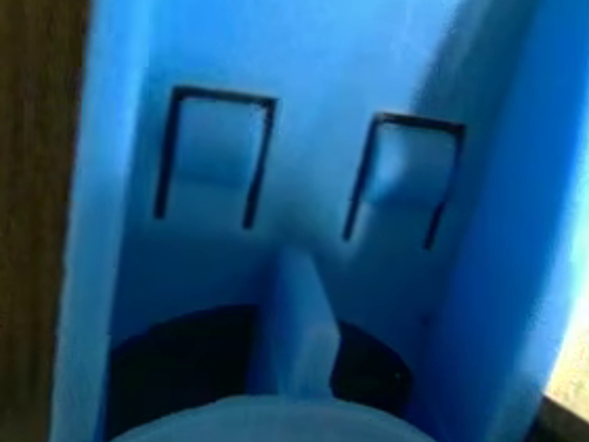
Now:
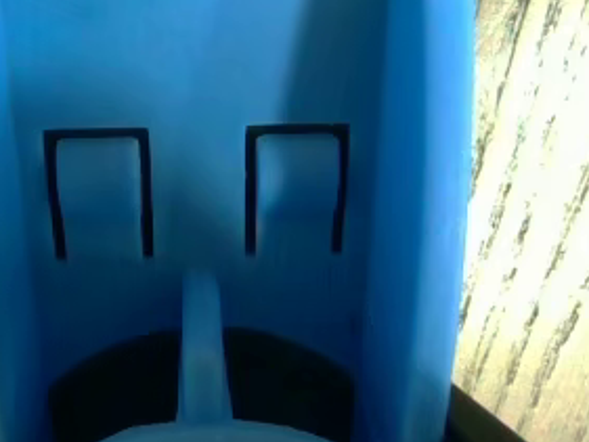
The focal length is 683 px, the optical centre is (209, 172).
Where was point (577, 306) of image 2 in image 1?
hidden
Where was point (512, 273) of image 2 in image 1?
hidden
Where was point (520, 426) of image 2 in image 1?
hidden
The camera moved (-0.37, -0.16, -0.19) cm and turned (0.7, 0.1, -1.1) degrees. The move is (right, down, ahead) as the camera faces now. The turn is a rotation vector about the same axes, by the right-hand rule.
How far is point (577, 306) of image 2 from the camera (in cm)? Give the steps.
Match in image 1: hidden, so can't triangulate
Depth by eye ≈ 9.8 cm
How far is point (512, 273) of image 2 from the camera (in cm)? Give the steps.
Match in image 1: hidden, so can't triangulate
Depth by eye ≈ 9.5 cm
